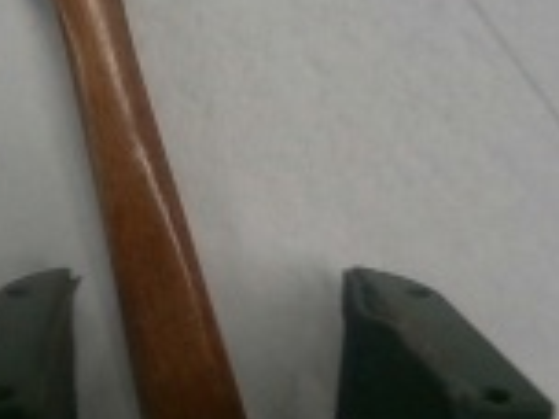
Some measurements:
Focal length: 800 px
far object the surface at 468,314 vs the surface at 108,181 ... The surface at 468,314.
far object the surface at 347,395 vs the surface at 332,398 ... The surface at 332,398.
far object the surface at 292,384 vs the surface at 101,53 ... The surface at 292,384.
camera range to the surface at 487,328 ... 12.0 cm.
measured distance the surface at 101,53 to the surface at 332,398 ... 5.9 cm.
